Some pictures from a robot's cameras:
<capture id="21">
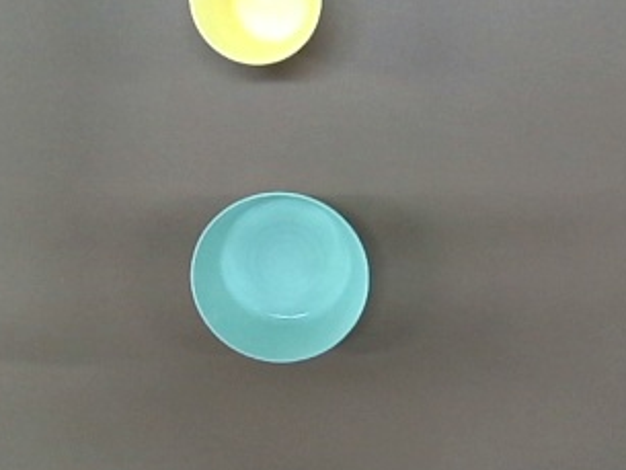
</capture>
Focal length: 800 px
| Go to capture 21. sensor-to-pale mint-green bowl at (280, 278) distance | 59.3 cm. |
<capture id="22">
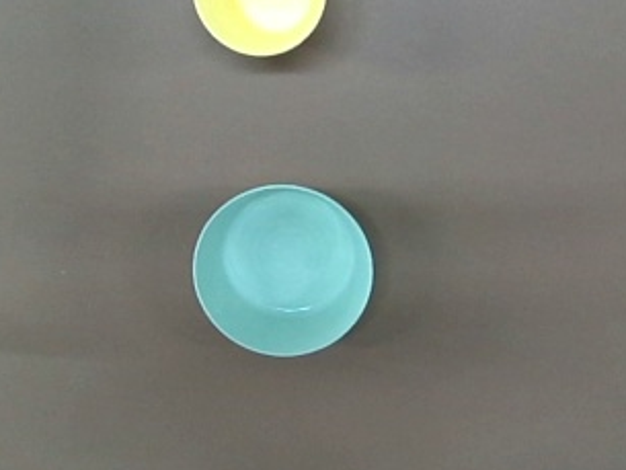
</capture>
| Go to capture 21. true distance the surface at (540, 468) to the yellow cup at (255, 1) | 41.6 cm. |
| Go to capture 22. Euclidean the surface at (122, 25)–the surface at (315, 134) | 15.0 cm. |
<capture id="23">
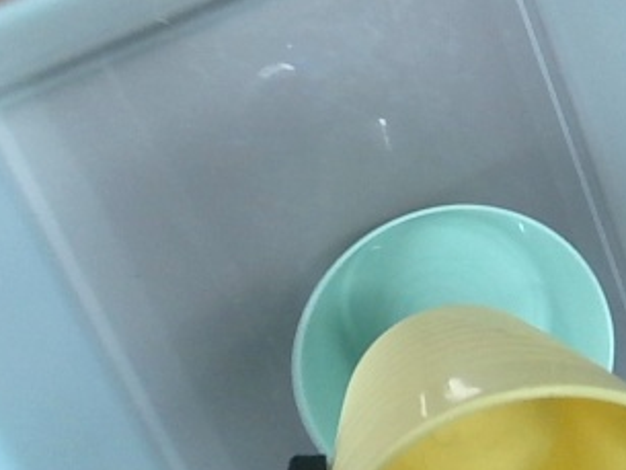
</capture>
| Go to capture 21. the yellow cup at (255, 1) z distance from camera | 53.9 cm. |
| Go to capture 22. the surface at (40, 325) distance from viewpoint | 61.1 cm. |
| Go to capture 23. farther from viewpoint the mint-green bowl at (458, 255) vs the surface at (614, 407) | The mint-green bowl at (458, 255). |
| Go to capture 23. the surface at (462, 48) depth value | 31.6 cm. |
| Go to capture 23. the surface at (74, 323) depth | 34.4 cm. |
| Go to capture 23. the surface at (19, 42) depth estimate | 30.8 cm. |
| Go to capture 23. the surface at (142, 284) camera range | 34.1 cm. |
